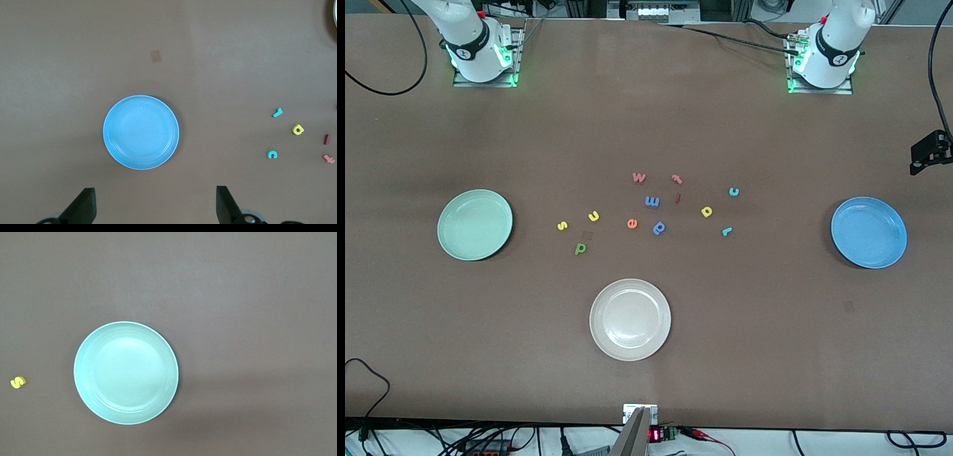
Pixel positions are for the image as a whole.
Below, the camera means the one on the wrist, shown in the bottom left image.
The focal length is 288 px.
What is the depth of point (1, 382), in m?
0.578
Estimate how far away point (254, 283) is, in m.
0.536
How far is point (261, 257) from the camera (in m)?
0.529
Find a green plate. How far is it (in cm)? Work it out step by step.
Pixel: (125, 373)
Opposite edges: (73, 373), (179, 373)
Apparent span = 179 - 73 = 106 px
Actual span ≈ 20.2 cm
Depth = focal length * actual span / apparent span = 288 * 20.2 / 106 = 54.9 cm
